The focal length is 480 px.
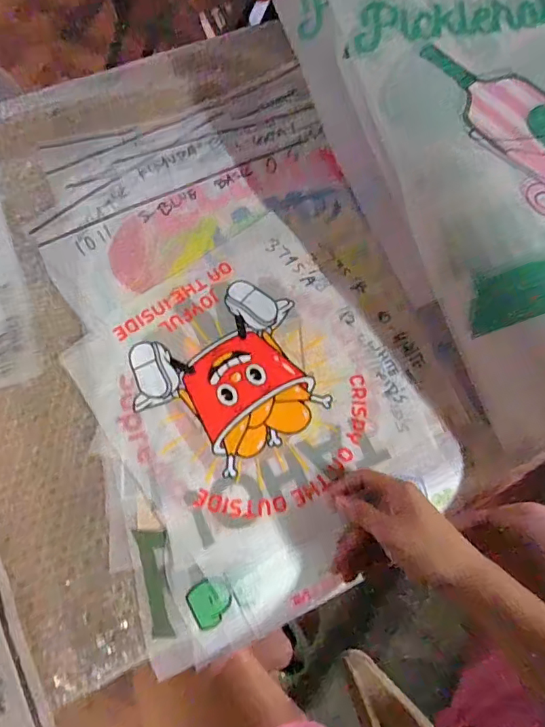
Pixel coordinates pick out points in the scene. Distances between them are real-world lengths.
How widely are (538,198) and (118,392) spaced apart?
437 millimetres

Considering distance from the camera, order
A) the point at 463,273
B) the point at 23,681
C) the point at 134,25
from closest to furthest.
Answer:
the point at 23,681 < the point at 463,273 < the point at 134,25

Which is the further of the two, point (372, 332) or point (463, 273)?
point (372, 332)

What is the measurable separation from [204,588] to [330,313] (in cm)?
28.7

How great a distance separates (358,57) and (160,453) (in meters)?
0.454

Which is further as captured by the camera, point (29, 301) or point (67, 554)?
point (29, 301)

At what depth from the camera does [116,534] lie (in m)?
0.417

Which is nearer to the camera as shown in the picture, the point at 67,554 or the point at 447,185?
the point at 67,554

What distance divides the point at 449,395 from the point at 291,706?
15.36 inches

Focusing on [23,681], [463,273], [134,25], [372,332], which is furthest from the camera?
[134,25]

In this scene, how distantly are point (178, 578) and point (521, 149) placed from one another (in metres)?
0.511

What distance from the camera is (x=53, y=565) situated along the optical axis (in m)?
0.406

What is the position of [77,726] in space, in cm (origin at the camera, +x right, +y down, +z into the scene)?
(-36.8, 68.6, 90.7)

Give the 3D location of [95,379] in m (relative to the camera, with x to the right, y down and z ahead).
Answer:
(-0.172, 0.016, 0.468)

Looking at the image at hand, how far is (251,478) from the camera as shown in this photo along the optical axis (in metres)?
0.439

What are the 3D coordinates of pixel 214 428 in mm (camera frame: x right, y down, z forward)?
(-55, 61, 453)

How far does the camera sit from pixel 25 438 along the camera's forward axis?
44.9 centimetres

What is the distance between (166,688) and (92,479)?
0.282 metres

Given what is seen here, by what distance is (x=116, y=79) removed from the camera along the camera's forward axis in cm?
60.7

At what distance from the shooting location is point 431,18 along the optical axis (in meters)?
0.525

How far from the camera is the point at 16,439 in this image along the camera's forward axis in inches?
17.64

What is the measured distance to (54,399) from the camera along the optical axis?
461 millimetres

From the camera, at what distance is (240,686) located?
53.3 cm
